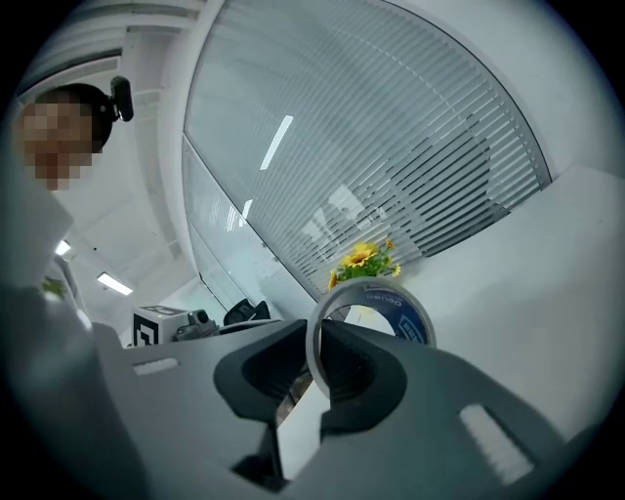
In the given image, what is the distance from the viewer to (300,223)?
0.63m

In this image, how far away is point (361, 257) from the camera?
40.1 cm

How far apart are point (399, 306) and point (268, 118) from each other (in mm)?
676

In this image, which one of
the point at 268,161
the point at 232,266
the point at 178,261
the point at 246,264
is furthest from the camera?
the point at 178,261

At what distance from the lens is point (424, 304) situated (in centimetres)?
27.0

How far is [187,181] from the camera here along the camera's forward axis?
3.512 feet

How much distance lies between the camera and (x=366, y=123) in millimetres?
314

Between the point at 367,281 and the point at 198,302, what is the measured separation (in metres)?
4.66

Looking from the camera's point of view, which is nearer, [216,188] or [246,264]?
[216,188]

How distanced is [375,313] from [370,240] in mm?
244

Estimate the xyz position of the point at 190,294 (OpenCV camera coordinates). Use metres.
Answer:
(-3.316, 1.273, 3.194)

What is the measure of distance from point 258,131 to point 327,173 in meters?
0.36

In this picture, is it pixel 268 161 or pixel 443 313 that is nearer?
pixel 443 313

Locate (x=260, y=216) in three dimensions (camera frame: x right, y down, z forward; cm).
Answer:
(-28.2, -16.3, 73.9)

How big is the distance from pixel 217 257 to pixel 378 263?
5.537 ft

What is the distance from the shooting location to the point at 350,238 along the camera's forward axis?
539 millimetres

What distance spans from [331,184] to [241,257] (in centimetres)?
94.1

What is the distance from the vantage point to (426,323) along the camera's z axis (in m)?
0.10

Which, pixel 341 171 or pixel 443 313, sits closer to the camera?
pixel 443 313

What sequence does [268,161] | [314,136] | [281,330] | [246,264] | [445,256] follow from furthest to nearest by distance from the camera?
[246,264]
[268,161]
[314,136]
[445,256]
[281,330]

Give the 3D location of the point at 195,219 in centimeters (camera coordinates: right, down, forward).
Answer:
(-129.5, -30.8, 134.9)

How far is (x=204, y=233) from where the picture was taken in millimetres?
1383

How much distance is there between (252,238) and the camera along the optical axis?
2.841ft
